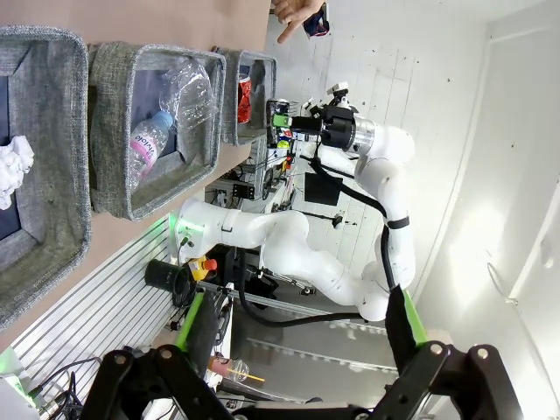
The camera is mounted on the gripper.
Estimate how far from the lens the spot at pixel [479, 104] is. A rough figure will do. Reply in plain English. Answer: The distance between the lens and the spot at pixel [479, 104] is 119 in.
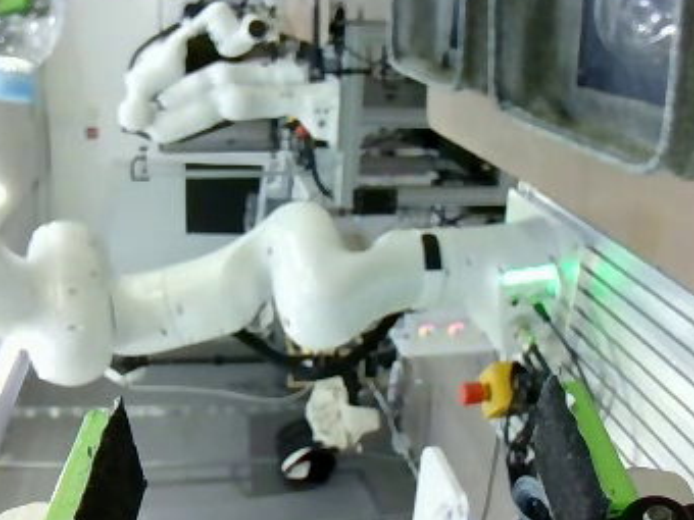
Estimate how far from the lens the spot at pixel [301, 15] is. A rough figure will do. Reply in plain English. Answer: The distance between the lens and the spot at pixel [301, 15] is 99 in.
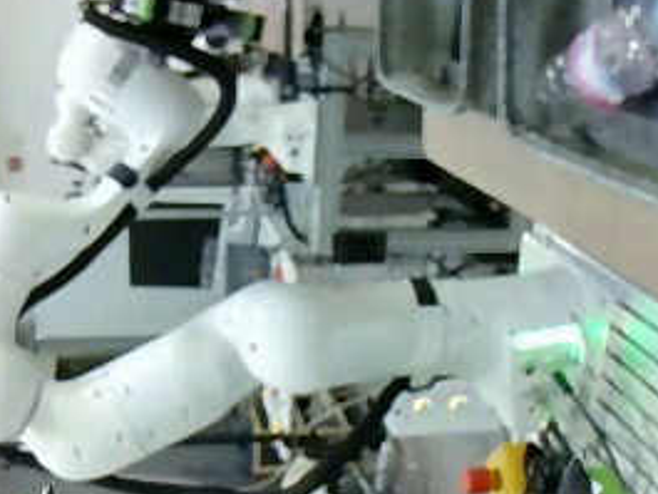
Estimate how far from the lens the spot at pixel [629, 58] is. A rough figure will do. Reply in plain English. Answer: The distance between the lens and the spot at pixel [629, 58] is 22 in.
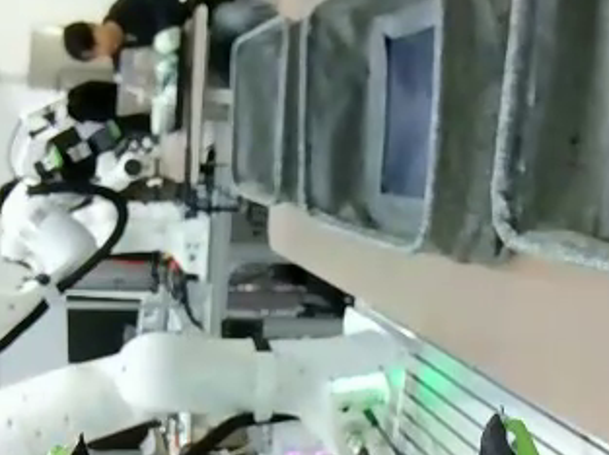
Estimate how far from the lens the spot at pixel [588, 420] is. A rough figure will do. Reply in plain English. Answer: The distance between the lens and the spot at pixel [588, 420] is 16 in.
